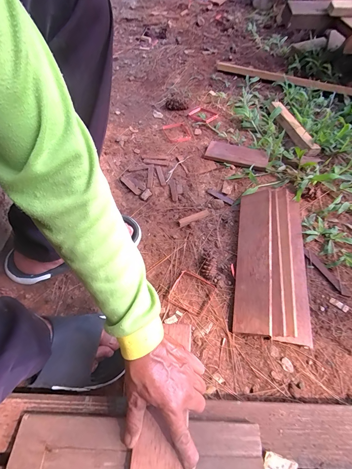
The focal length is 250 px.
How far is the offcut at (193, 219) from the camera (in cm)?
54.6
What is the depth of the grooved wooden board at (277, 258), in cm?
47.2
